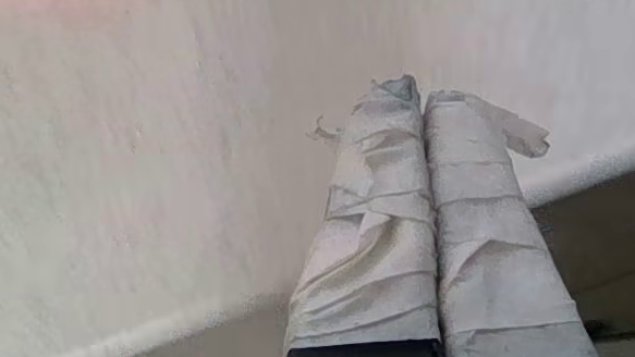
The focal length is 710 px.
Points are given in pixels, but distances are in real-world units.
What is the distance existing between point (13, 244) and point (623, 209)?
1.136 meters

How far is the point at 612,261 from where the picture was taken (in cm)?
120.9

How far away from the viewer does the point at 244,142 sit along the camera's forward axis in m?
0.303

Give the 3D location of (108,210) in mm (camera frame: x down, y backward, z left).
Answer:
(13, -303, 86)

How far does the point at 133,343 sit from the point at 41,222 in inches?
2.51

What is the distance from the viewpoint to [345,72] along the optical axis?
0.994 feet

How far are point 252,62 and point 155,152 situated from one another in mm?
57

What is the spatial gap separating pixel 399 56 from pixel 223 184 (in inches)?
3.64

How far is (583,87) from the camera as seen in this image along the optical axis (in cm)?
29.5

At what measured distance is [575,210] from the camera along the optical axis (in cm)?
122.5

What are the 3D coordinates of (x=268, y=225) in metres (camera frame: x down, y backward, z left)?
(0.019, -0.297, 0.019)

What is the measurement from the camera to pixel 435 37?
302 mm

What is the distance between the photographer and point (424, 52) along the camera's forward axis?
301 millimetres

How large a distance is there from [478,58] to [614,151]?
6.9 centimetres

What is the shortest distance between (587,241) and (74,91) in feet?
3.578

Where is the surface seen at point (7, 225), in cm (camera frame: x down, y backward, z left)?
(2.0, -30.5, 12.9)

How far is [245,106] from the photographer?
0.305 metres

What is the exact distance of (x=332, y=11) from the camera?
30.7 centimetres
